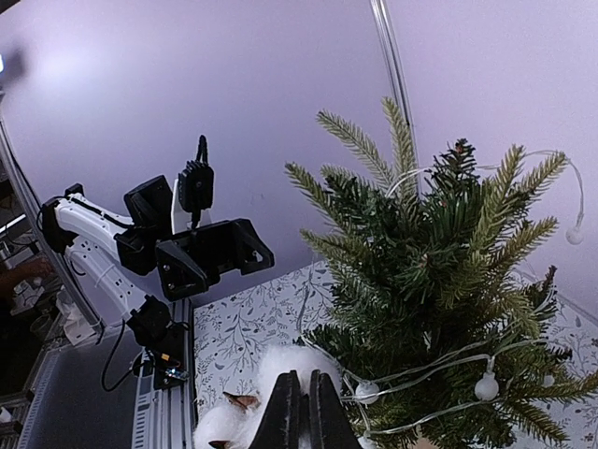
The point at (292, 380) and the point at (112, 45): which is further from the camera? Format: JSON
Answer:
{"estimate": "point at (112, 45)"}
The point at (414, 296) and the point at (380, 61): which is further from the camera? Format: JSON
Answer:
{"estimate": "point at (380, 61)"}
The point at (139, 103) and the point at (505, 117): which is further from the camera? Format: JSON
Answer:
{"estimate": "point at (139, 103)"}
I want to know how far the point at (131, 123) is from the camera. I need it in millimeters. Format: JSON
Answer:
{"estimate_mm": 649}
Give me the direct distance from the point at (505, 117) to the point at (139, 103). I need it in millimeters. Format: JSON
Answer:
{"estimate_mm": 786}
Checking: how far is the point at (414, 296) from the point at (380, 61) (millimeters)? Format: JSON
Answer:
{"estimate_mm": 783}
